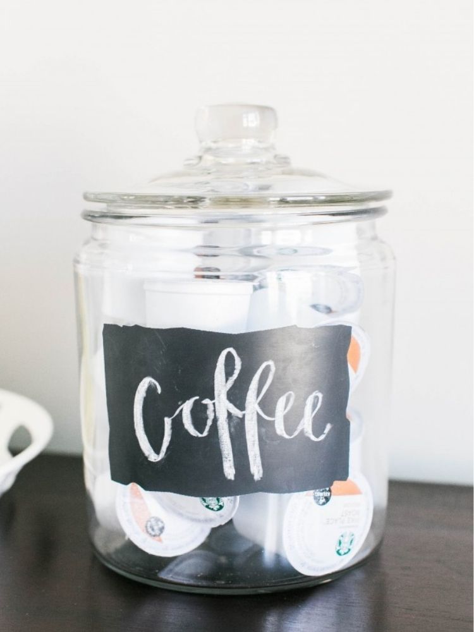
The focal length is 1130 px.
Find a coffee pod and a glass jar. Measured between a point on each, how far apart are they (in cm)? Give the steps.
Coffee pod: at (199, 304), depth: about 56.3 cm
Glass jar: at (234, 370), depth: about 55.7 cm
Gap across the image: about 3.7 cm
Depth gap = 56.3 - 55.7 = 0.6 cm
Total distance = sqrt(gap across the image^2 + depth gap^2) = sqrt(3.7^2 + 0.6^2) = 3.7 cm
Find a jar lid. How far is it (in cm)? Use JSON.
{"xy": [238, 177], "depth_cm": 58.8}
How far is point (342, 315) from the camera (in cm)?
59.0
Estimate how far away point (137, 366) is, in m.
0.569
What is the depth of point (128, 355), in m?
0.572
